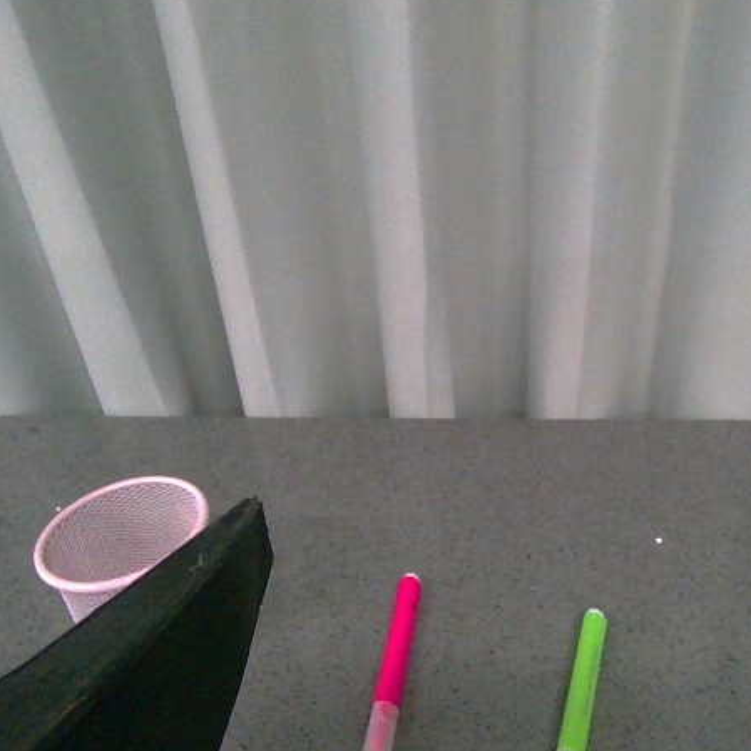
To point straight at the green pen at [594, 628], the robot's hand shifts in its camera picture down.
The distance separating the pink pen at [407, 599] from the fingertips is 14in.
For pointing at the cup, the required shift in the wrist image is down.
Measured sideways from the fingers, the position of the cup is 9in left.
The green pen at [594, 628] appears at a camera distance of 16in.
